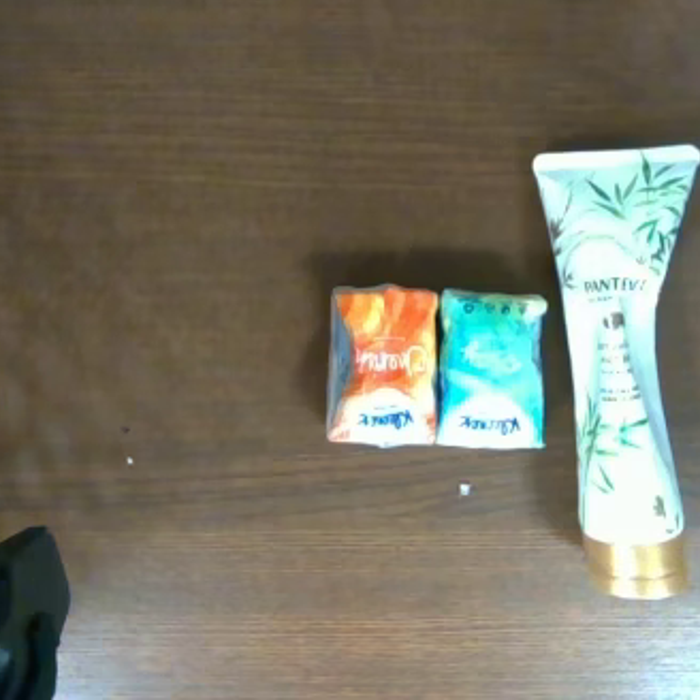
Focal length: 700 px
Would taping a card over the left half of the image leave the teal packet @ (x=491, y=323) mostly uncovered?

Yes.

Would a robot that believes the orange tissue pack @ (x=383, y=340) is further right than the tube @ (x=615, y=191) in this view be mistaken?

Yes.

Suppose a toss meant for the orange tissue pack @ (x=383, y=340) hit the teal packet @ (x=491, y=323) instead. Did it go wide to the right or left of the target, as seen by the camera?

Right.

